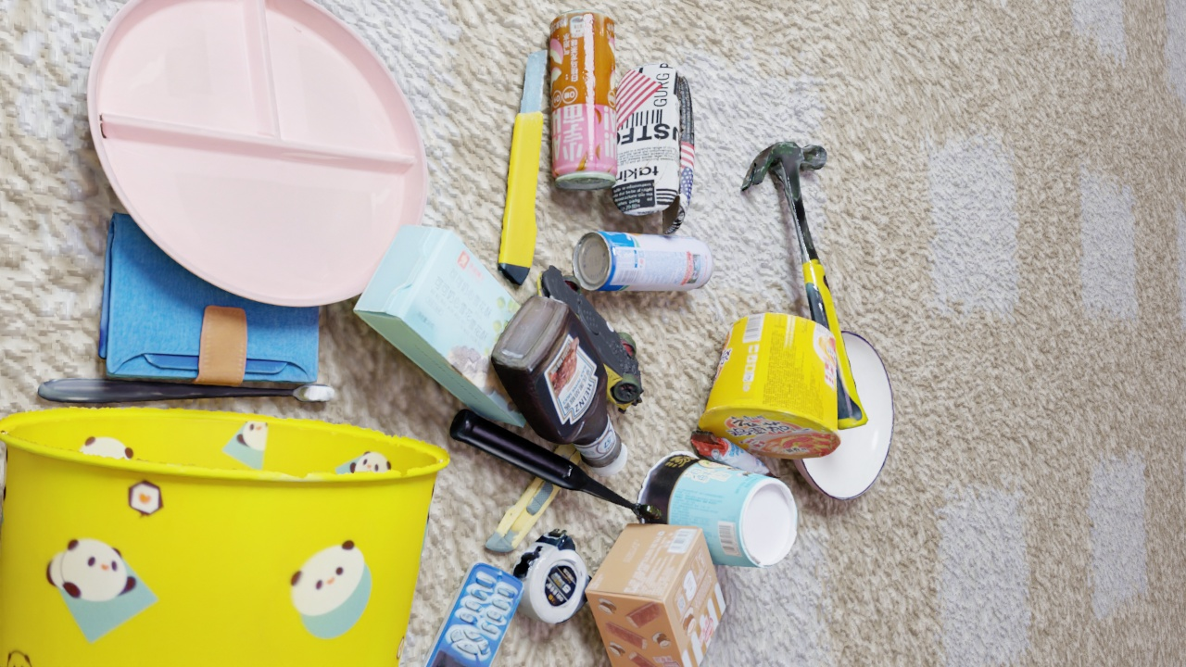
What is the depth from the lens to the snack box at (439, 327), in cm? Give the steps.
Edge pixels: (364, 290), (525, 424)
Physical span across the view ~ 15.7 cm
Span in the image = sqrt((525 - 364)**2 + (424 - 290)**2) = 209 px
Focal length ~ 850 px
Depth = focal length * physical span / span in the image = 850 * 15.7 / 209 = 63.9 cm
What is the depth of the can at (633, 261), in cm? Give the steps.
Edge pixels: (572, 261), (713, 261)
Physical span across the view ~ 13.1 cm
Span in the image = 713 - 572 = 141 px
Depth = focal length * physical span / span in the image = 850 * 13.1 / 141 = 79.0 cm
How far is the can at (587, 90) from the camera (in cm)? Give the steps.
Edge pixels: (581, 11), (583, 189)
Physical span across the view ~ 15.7 cm
Span in the image = sqrt((583 - 581)**2 + (189 - 11)**2) = 178 px
Depth = focal length * physical span / span in the image = 850 * 15.7 / 178 = 75.0 cm
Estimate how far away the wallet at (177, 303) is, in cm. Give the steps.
Edge pixels: (101, 313), (318, 312)
Physical span across the view ~ 14.3 cm
Span in the image = sqrt((318 - 101)**2 + (313 - 312)**2) = 217 px
Depth = focal length * physical span / span in the image = 850 * 14.3 / 217 = 56.0 cm
